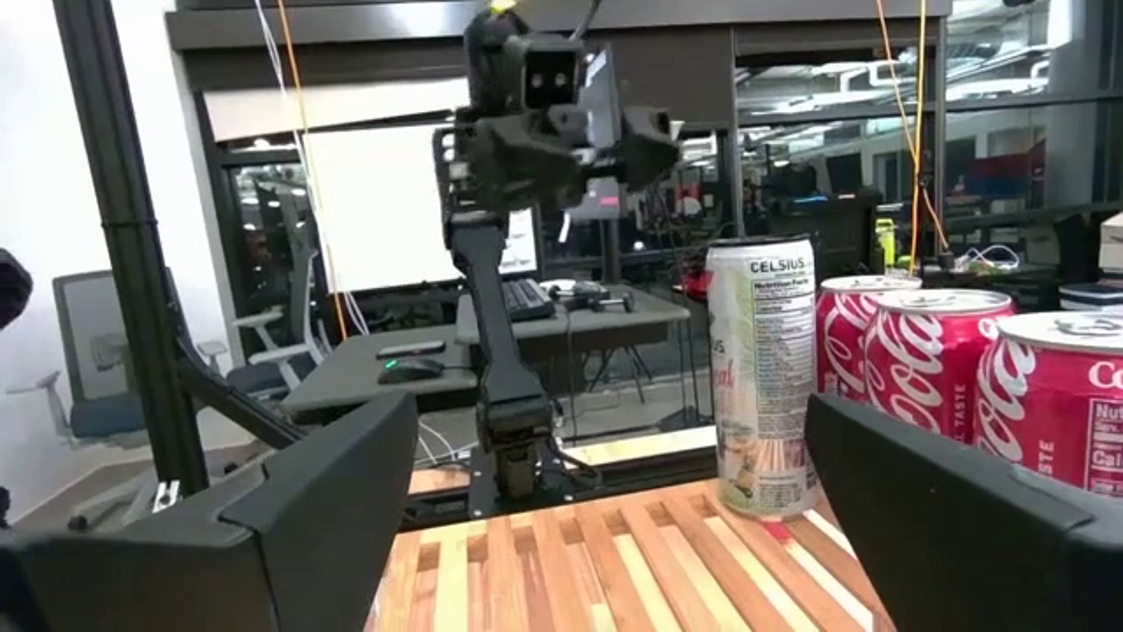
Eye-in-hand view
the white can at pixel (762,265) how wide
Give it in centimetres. Approximately 5.4 cm.
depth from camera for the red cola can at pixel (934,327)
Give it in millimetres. The red cola can at pixel (934,327) sits about 249 mm away.
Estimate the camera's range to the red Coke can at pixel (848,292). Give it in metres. Close to 0.326 m.
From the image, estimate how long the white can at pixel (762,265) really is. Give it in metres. Approximately 0.157 m.
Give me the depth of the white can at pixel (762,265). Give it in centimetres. About 29.5 cm from the camera.
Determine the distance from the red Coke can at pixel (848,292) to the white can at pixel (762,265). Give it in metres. It comes to 0.068 m.
